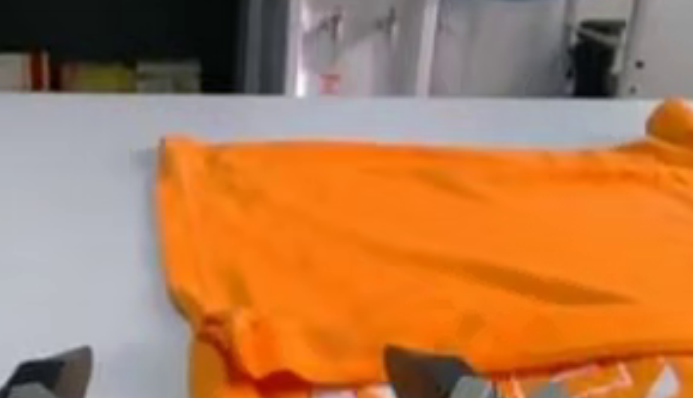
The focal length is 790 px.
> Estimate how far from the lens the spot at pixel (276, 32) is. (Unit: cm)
Close to 157.2cm.
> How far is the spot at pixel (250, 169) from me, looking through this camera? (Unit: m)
Roughly 0.465m from the viewpoint.
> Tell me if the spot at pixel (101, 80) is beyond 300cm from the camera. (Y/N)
N
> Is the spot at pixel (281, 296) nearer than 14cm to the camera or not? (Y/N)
N
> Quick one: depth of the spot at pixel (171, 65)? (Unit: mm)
1746mm from the camera.
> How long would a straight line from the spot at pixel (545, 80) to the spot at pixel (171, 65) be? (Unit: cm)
I'd say 93.8cm.
